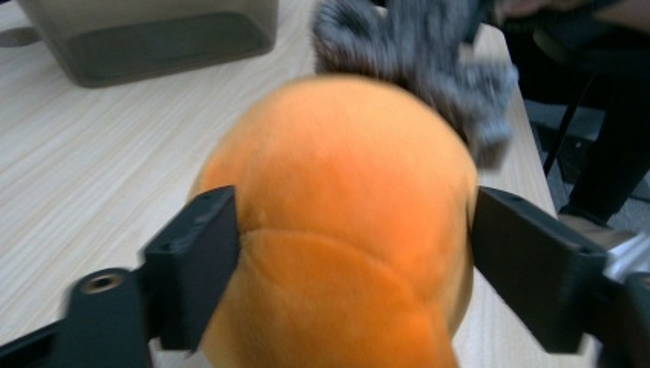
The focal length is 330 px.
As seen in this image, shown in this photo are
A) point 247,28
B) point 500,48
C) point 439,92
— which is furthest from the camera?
point 500,48

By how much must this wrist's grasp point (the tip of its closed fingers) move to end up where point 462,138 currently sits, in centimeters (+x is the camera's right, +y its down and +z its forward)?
(4.2, -2.4, 1.1)

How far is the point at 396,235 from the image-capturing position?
0.266ft

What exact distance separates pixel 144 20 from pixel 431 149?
0.275m

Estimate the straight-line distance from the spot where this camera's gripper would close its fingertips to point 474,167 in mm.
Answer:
48

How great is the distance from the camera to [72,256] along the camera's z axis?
0.607 feet

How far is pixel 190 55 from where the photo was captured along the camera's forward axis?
31.2 centimetres

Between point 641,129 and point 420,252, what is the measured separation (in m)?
0.458

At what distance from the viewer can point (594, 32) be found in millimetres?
310

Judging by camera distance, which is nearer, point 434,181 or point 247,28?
point 434,181

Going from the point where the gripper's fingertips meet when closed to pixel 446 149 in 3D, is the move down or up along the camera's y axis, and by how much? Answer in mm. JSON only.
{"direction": "up", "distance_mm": 18}

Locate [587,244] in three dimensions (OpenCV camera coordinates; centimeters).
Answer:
(5.3, 1.2, 6.6)

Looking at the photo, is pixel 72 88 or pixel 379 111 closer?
pixel 379 111

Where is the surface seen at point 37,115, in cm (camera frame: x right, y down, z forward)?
(-22.8, -5.4, 26.2)

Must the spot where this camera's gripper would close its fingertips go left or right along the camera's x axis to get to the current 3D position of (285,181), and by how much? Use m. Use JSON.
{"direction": "left", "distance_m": 0.020}

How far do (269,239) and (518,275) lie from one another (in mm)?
61

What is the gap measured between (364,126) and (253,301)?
5.9 centimetres

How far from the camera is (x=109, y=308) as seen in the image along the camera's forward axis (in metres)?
0.052

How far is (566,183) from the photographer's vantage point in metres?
1.163

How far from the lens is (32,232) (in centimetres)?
19.3

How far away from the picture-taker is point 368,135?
96 mm

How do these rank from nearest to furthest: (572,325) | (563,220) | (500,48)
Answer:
1. (572,325)
2. (563,220)
3. (500,48)

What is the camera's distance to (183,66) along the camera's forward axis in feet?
1.034

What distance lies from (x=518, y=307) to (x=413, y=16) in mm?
105

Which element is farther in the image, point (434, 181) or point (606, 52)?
point (606, 52)

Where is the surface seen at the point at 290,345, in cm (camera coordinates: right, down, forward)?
(-0.8, 3.9, 8.1)

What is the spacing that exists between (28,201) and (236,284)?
20.3cm
